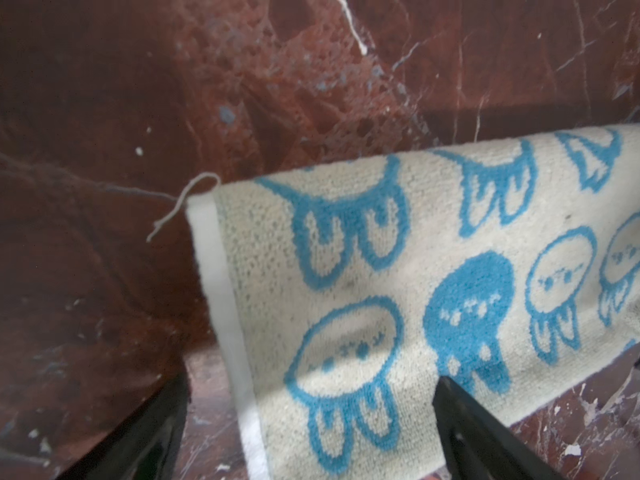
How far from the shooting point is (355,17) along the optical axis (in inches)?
3.57

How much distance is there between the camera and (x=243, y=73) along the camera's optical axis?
0.268 feet

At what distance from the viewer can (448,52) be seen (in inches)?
4.20

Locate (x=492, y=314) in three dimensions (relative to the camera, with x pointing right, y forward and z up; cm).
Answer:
(7.6, 12.3, -3.1)

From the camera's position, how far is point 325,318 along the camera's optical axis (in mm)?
88

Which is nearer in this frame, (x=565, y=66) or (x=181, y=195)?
(x=181, y=195)

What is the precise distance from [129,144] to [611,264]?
0.227 meters

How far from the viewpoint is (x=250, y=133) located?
0.283 feet

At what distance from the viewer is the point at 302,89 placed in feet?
0.293

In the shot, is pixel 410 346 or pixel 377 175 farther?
pixel 410 346

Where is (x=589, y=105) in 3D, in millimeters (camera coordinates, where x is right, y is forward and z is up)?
(138, 144, 65)

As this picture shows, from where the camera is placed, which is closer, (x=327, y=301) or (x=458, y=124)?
(x=327, y=301)

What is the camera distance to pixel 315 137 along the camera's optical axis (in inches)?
3.71

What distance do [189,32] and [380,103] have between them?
65 millimetres

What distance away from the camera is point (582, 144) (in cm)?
11.1

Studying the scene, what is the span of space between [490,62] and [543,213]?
6.2cm

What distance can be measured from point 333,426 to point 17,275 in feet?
0.359
